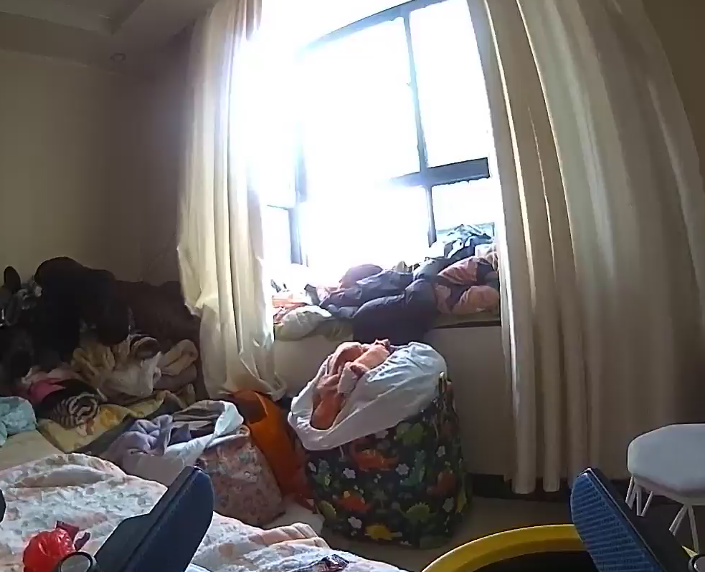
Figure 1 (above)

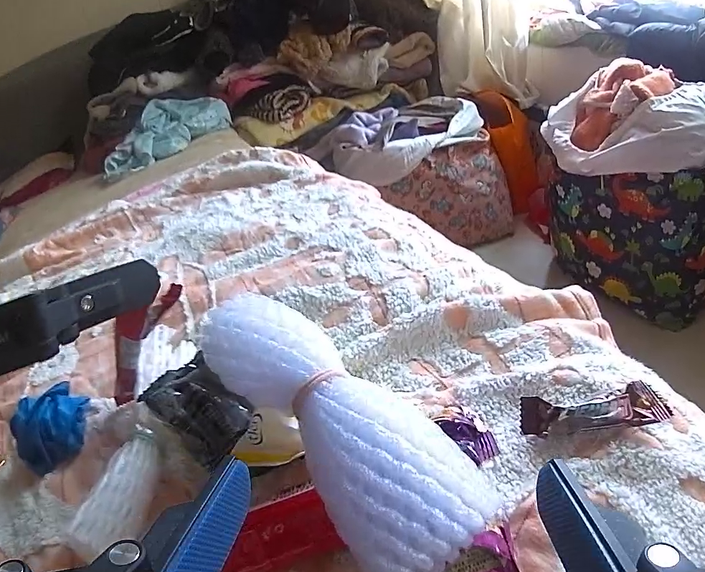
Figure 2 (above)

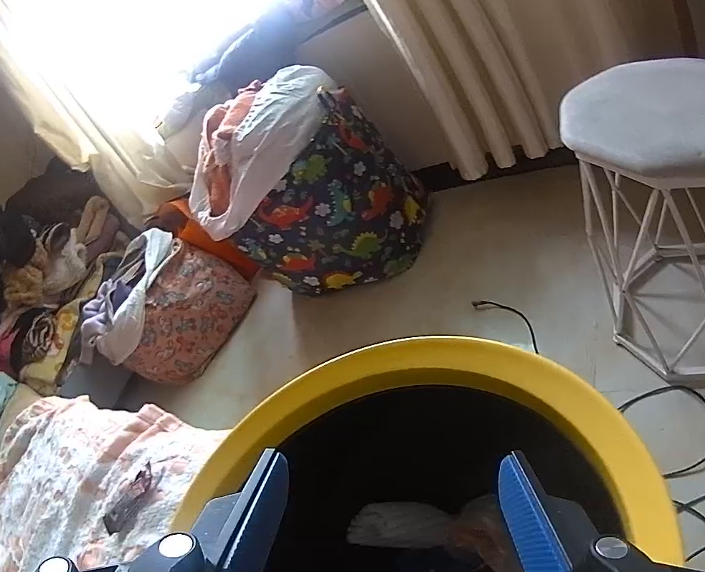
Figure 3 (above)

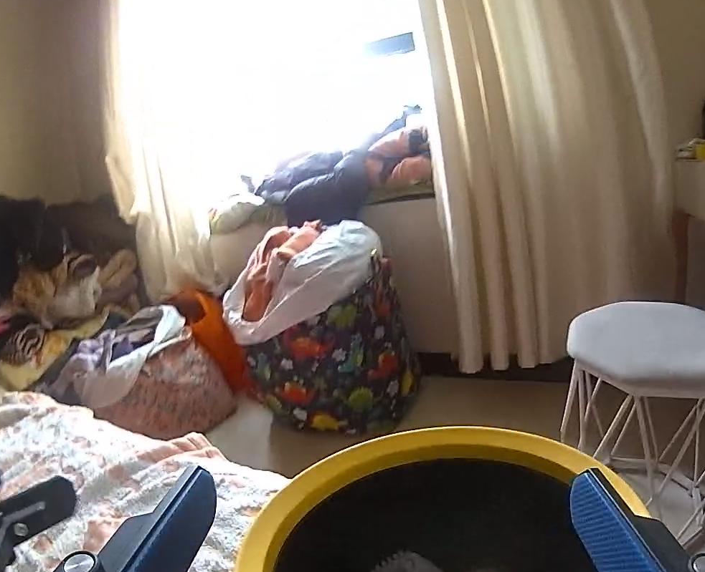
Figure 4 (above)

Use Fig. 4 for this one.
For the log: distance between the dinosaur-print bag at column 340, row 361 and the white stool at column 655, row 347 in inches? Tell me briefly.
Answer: Close to 32.3 in.
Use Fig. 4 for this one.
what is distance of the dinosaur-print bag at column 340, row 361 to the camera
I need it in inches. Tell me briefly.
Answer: Looks like 47.4 in.
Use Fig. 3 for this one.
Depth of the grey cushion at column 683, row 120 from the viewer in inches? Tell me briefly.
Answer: 15.0 in.
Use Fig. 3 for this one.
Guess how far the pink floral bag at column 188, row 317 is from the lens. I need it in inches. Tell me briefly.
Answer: About 55.8 in.
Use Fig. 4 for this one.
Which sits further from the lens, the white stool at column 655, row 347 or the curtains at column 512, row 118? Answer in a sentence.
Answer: The farther one is the curtains.
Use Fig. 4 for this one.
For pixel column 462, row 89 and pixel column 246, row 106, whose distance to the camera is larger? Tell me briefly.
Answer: pixel column 246, row 106
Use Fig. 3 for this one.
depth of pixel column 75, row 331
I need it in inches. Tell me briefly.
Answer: Looks like 60.0 in.
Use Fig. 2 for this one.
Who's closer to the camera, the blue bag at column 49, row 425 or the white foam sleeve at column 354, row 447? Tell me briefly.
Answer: The white foam sleeve, by the look of it.
